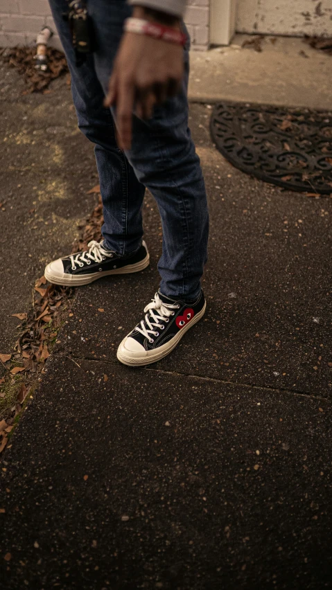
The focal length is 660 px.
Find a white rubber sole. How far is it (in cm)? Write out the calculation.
Pixel: (94, 275)
Edge pixels: (47, 280), (148, 264)
Size in the image = sqrt((148 - 47)^2 + (280 - 264)^2) = 102 px
Physical size ≈ 26.8 cm
Depth = focal length * physical size / size in the image = 660 * 26.8 / 102 = 173.4 cm
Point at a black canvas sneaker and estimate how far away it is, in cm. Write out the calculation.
Pixel: (94, 265)
Edge pixels: (46, 273), (148, 255)
Size in the image = sqrt((148 - 46)^2 + (273 - 255)^2) = 104 px
Physical size ≈ 27.2 cm
Depth = focal length * physical size / size in the image = 660 * 27.2 / 104 = 172.6 cm
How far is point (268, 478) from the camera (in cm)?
136.9
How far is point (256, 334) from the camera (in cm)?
162.3
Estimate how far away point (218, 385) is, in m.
1.518
